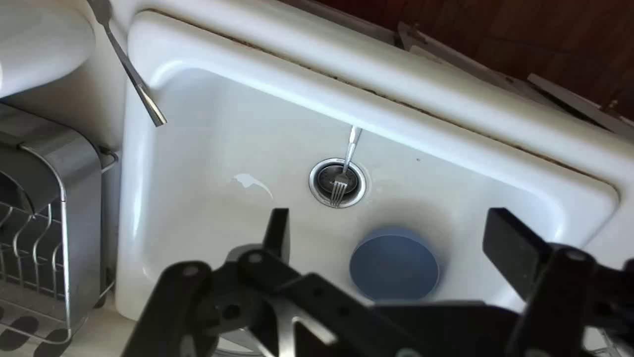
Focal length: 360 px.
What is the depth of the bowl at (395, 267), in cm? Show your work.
Real size: about 17.3 cm
Edges: (349, 263), (439, 263)
Size in the image = 439 - 349 = 90 px
Distance = focal length * real size / size in the image = 360 * 17.3 / 90 = 69.2 cm
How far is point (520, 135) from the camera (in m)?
0.421
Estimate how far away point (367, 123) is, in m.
0.438
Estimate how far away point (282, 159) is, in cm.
71.6
